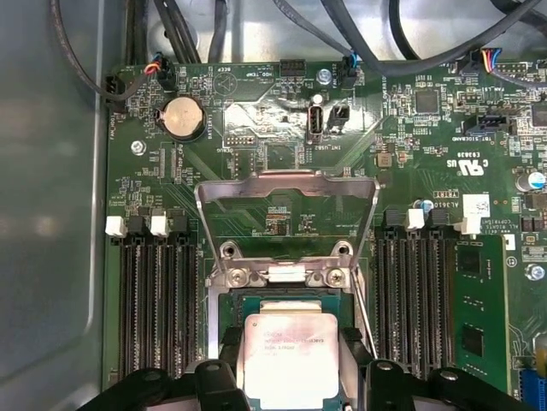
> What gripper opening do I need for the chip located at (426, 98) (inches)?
approximately 0.4 in
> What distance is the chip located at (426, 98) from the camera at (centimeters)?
approximately 17.0 cm
